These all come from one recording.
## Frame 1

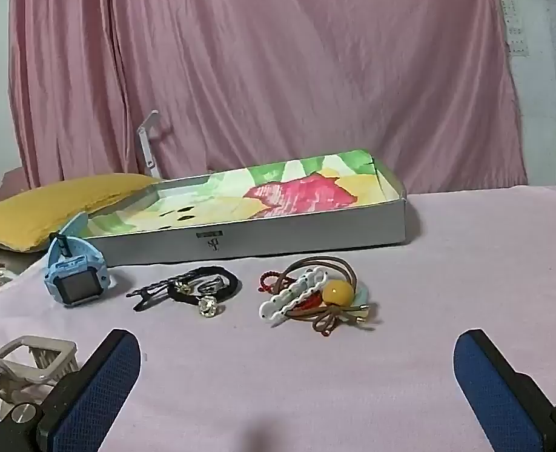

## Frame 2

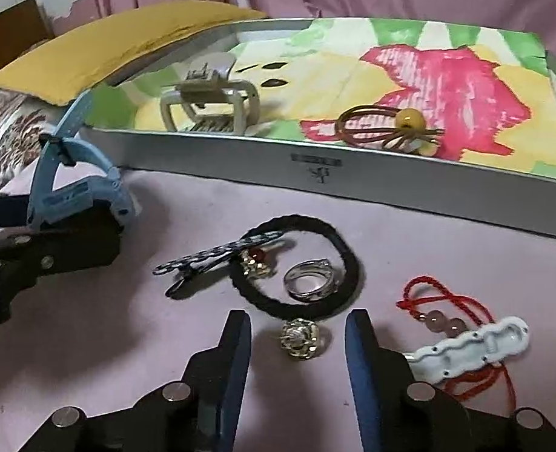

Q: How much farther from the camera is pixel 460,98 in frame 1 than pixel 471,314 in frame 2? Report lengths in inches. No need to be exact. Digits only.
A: 43
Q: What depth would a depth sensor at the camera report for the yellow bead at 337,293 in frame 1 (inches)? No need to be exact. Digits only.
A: 8
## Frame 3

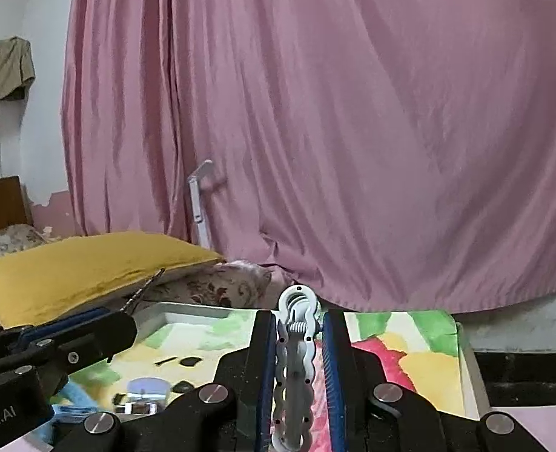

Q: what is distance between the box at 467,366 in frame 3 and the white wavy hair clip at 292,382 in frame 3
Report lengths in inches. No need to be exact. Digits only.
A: 9
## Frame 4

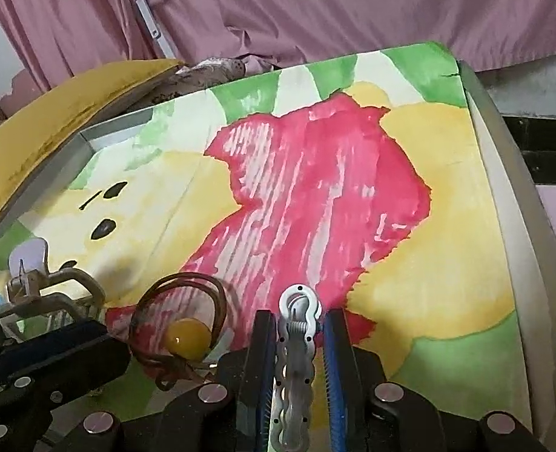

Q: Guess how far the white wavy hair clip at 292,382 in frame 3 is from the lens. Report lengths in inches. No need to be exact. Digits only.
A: 5
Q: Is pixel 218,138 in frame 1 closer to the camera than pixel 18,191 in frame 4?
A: nope
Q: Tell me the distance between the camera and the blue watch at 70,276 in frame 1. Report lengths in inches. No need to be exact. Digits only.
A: 10
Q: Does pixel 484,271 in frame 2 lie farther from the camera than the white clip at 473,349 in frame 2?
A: yep
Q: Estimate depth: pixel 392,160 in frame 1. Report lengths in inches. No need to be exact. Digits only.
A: 54
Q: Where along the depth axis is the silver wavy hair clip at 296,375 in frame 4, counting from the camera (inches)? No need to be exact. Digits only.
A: 4
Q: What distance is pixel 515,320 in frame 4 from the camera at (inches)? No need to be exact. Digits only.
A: 4
